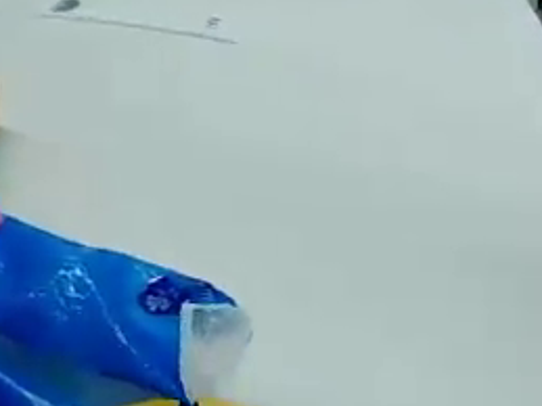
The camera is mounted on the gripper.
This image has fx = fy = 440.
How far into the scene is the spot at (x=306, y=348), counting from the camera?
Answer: I'd estimate 25 centimeters.
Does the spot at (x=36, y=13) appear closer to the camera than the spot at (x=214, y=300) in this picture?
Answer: no
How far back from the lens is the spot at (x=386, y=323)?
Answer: Its depth is about 26 centimeters.
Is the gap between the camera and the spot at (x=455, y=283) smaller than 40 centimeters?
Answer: yes
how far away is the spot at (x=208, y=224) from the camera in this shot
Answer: 30 centimeters.
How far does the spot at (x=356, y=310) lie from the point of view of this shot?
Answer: Roughly 27 centimeters from the viewpoint.
